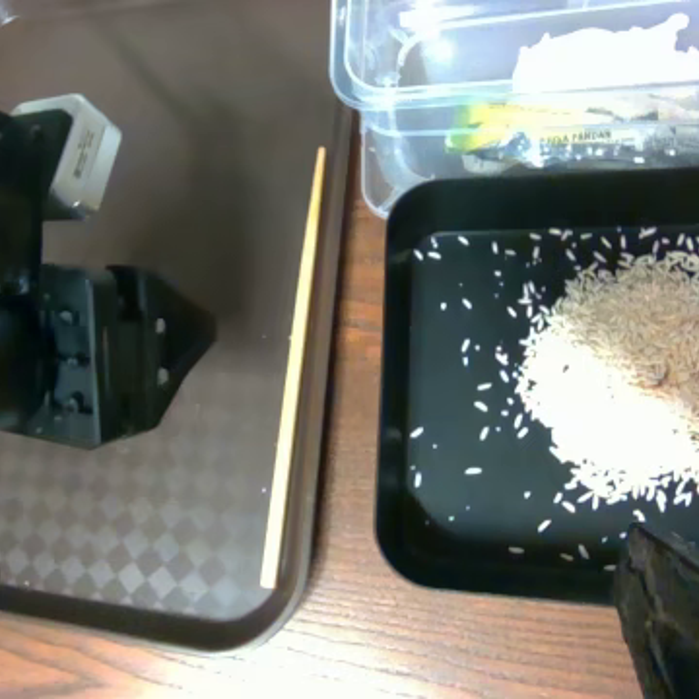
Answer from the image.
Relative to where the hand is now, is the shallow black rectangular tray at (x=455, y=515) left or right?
Right
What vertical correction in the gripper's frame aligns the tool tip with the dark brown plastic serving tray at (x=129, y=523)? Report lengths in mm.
Down by 155 millimetres
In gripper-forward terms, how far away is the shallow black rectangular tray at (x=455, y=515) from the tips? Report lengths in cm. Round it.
17 centimetres
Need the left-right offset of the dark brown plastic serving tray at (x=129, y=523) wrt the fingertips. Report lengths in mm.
Left by 91 millimetres
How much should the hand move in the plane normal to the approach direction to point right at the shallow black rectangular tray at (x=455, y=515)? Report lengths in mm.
Right by 74 millimetres / down by 125 millimetres
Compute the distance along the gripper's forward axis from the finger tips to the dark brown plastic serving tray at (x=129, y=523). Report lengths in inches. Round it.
8 inches
